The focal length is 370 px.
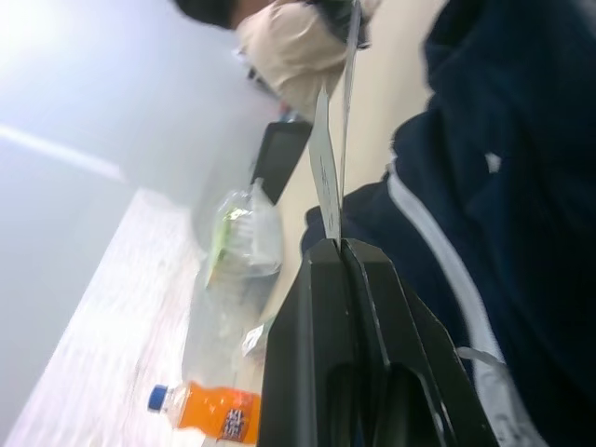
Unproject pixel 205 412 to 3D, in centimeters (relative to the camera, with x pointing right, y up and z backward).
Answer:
(-9.9, -20.1, -39.0)

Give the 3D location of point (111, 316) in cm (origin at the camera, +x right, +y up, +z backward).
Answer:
(-33.1, -16.2, -64.6)

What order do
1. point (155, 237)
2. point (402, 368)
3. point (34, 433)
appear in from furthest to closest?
point (155, 237), point (34, 433), point (402, 368)

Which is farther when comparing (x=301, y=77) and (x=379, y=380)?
(x=301, y=77)

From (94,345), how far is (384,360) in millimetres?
686

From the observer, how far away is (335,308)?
0.212 feet

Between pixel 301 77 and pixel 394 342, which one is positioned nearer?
pixel 394 342

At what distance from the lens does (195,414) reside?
1.273ft

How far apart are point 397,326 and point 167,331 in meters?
0.683

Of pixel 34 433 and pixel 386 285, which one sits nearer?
pixel 386 285

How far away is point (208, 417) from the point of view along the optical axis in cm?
38.9

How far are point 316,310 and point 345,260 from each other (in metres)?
0.020

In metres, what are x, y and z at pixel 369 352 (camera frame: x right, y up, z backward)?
(0.012, -0.021, -0.060)

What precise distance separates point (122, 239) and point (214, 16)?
53.2 cm

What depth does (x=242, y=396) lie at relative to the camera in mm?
414

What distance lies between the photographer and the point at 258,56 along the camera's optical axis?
902 millimetres

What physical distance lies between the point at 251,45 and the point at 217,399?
808mm

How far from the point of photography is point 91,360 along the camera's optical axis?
0.601m

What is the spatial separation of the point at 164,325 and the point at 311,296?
677mm

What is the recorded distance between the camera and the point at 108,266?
2.262 feet

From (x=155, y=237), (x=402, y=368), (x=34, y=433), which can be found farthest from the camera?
(x=155, y=237)

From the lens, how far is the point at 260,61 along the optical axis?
90.3cm

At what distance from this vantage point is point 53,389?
56.4 centimetres
